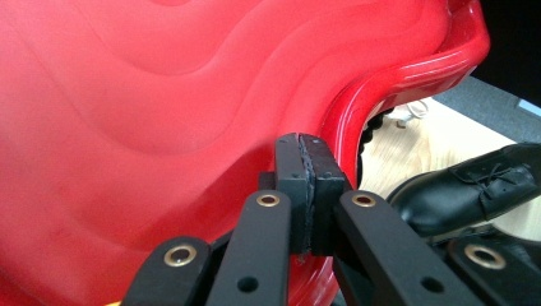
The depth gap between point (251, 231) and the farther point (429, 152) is 0.43m.
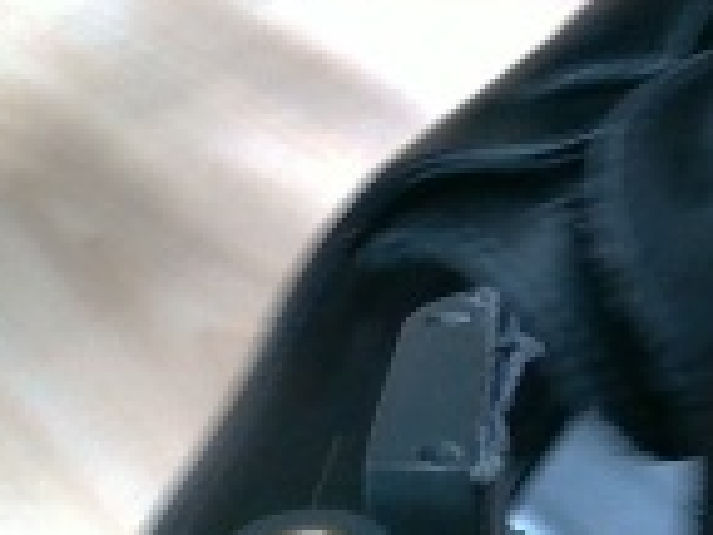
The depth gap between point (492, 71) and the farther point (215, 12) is 0.07m.
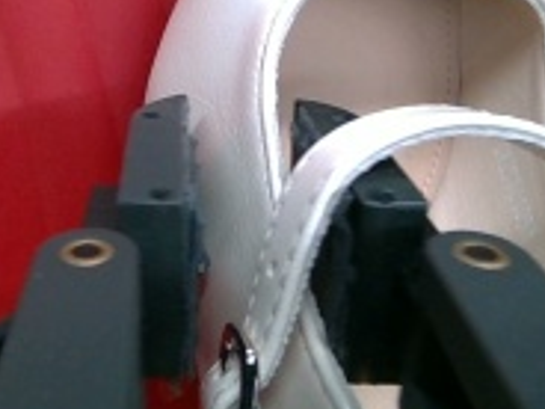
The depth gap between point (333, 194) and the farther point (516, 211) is 0.07m.
